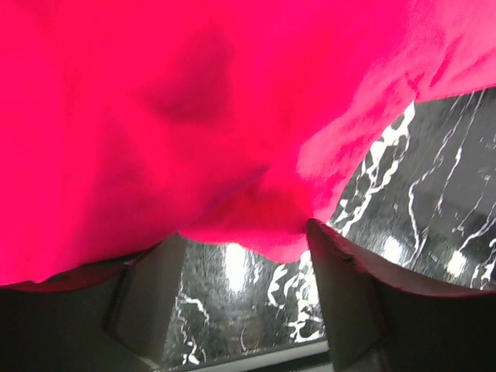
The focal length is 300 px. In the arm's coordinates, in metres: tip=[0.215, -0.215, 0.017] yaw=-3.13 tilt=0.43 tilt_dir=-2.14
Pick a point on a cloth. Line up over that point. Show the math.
Cloth: pixel (212, 120)
Where the gripper would land: (245, 228)
Error right in the picture ≈ -0.014 m
Error up in the picture ≈ 0.055 m
Picture right, in the arm's axes = (cos(yaw), sin(yaw)) = (cos(-3.13), sin(-3.13)) = (-1.000, -0.012)
Picture up, in the arm's axes = (-sin(yaw), cos(yaw)) = (0.012, -1.000)
Move = error right * picture right + error up * picture up = -0.014 * (-1.000, -0.012) + 0.055 * (0.012, -1.000) = (0.015, -0.055) m
New position = tip + move = (0.215, -0.215) + (0.015, -0.055) = (0.230, -0.270) m
Distance to move = sqrt(0.015^2 + (-0.055)^2) = 0.057 m
Already lined up (within 0.02 m)? 0.057 >= 0.02, so no
